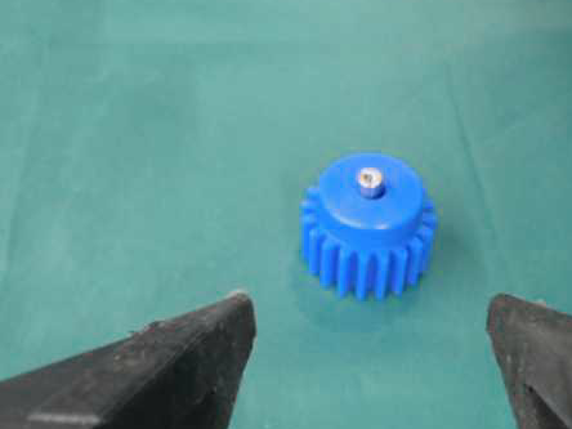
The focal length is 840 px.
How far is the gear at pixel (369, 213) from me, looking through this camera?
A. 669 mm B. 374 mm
B
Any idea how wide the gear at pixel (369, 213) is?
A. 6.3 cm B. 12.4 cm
A
